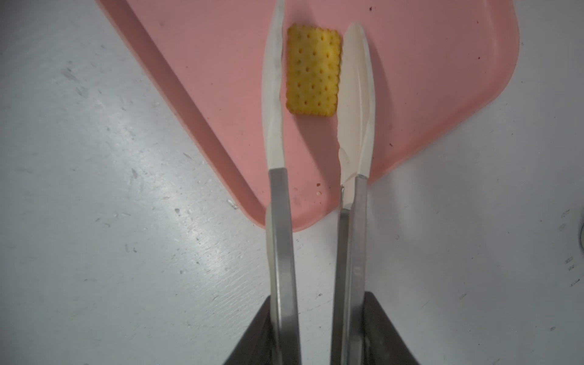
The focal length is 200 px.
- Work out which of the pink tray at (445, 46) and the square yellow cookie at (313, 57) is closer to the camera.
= square yellow cookie
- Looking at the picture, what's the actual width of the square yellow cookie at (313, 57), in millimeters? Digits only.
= 32
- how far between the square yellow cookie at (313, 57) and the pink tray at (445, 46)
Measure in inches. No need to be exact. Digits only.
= 4
